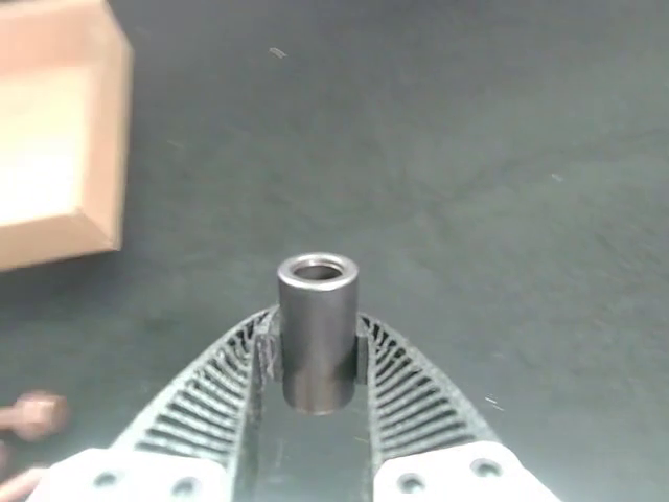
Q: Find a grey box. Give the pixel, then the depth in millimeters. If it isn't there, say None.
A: None
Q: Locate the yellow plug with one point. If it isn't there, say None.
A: None
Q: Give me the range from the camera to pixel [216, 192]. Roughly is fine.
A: Approximately 270 millimetres.
